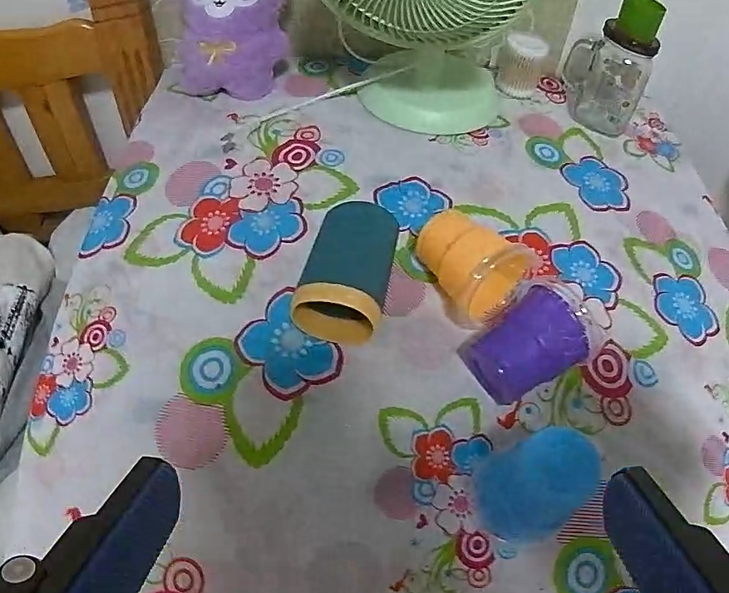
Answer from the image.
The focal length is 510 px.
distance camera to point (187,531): 30.7 centimetres
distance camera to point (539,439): 27.3 centimetres
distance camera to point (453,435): 35.6 centimetres
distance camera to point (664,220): 49.8 centimetres
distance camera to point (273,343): 39.3 centimetres
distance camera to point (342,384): 37.6 centimetres
